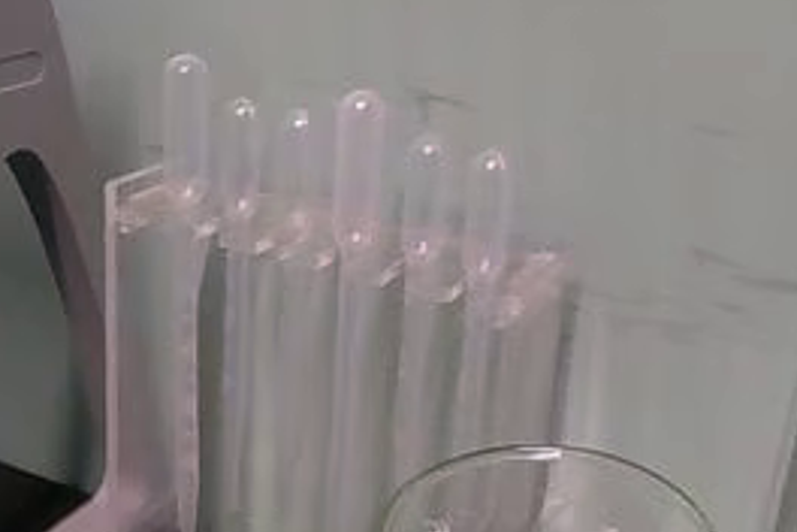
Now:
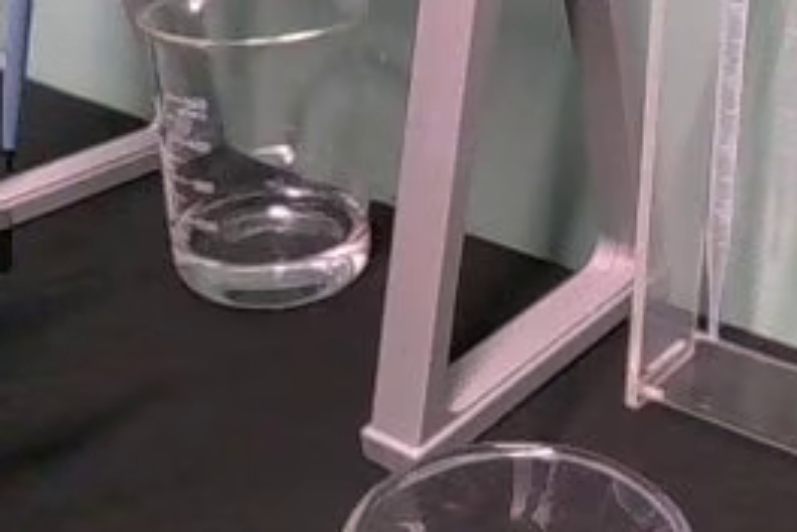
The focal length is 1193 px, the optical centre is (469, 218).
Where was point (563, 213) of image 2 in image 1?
[80, 443]
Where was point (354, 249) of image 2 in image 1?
out of view
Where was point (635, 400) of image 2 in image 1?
out of view
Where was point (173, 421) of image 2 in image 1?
out of view
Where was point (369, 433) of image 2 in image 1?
out of view
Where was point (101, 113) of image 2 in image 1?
out of view
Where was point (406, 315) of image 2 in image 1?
out of view
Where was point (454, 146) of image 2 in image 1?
out of view
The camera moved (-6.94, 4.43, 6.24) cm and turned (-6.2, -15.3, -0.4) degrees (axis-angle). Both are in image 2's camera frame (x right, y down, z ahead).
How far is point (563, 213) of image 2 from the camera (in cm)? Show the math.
Same point in image 1: (80, 443)
Lens distortion: small
With the camera's turn undone = (80, 443) rotated by (6.2, 15.3, 0.4) degrees = (414, 302)
Disparity in x = 414 − 563 = -149 px
Pixels from centre = 414 − 469 = -55 px
Depth = (focal length × move right − pixels from centre × move ahead) / disparity = (1193 × (-6.94) − (-55) × 6.24) / (-149) = (-8279.42 − (-343.2)) / (-149) = -7936.22 / (-149) = 53.3 cm
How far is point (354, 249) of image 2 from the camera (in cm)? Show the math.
Same point in image 1: out of view, so can't triangulate
Depth by eye ≈ 51.3 cm
